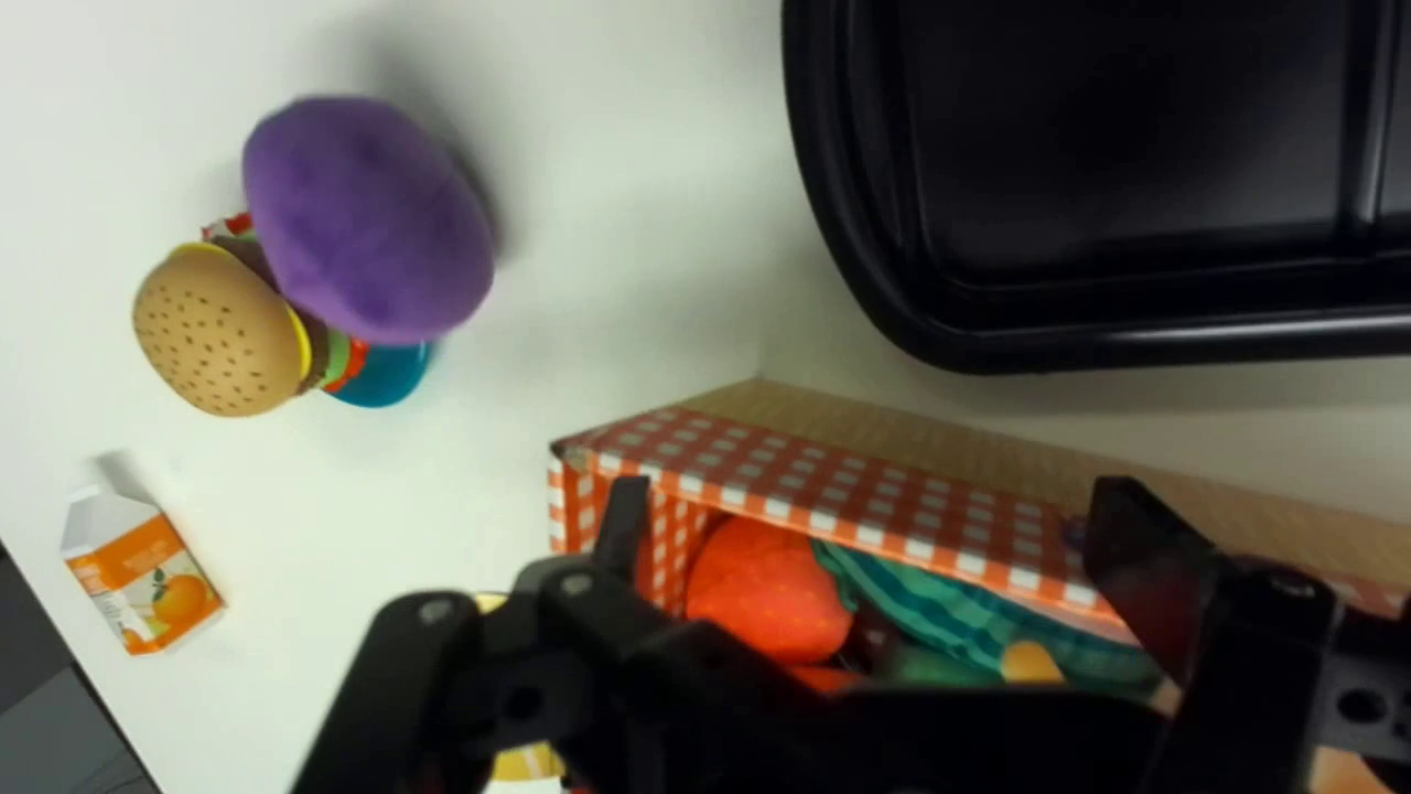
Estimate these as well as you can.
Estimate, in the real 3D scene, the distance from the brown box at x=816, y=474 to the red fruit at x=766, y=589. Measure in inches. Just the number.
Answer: 2.6
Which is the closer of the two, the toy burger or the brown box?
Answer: brown box
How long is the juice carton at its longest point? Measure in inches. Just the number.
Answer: 4.0
